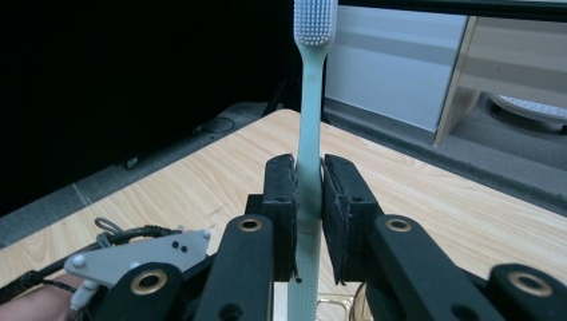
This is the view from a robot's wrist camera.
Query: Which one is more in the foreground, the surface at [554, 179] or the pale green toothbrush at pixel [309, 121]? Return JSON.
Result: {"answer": "pale green toothbrush at pixel [309, 121]"}
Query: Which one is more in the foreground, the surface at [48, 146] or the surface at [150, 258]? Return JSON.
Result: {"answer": "surface at [150, 258]"}
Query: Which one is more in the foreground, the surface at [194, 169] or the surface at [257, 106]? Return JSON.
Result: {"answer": "surface at [194, 169]"}
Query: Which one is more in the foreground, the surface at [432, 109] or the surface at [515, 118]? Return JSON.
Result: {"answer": "surface at [432, 109]"}
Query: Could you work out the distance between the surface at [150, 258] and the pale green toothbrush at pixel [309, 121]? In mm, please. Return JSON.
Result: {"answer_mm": 139}
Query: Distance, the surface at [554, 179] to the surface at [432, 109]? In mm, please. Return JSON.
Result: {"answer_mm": 580}
